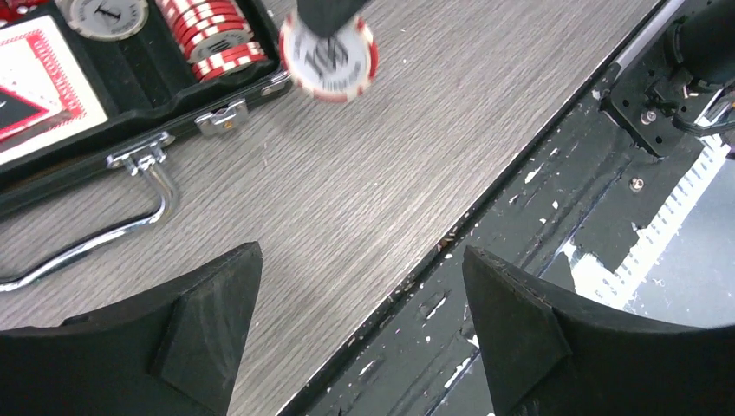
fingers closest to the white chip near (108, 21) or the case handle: The case handle.
